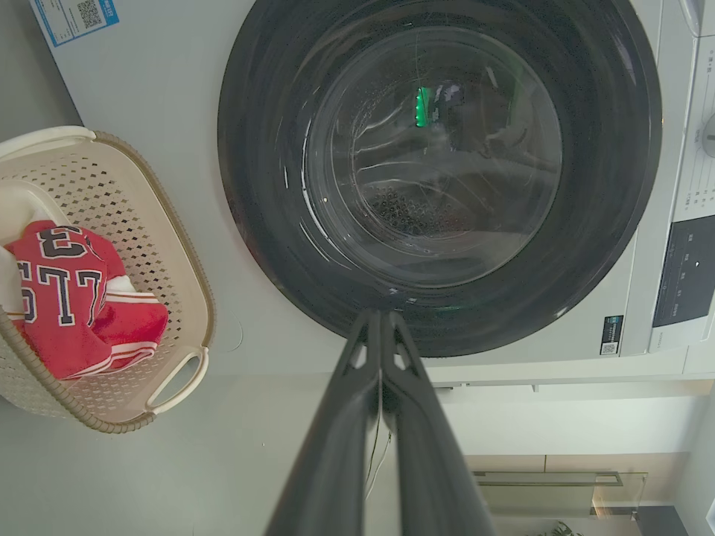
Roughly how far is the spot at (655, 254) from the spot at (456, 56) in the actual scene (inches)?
Around 13.6 in.
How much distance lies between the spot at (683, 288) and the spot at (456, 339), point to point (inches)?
approx 12.3 in
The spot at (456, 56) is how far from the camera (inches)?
Around 15.9 in.
